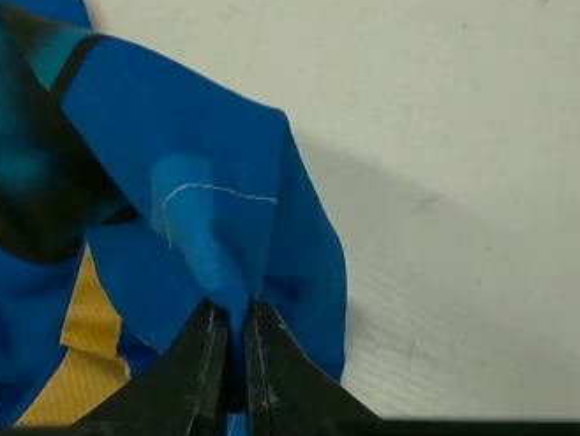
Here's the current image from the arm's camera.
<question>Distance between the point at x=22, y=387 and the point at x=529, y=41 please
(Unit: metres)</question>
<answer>roughly 0.27 m</answer>
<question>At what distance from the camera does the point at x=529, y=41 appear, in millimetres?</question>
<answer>It's about 335 mm away.</answer>
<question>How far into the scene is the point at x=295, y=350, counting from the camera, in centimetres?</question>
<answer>It's about 11 cm away.</answer>
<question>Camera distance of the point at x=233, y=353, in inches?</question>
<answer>The camera is 4 in from the point at x=233, y=353.</answer>
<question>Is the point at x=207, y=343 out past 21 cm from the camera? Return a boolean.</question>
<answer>False</answer>
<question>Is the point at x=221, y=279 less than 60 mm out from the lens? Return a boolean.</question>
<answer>False</answer>
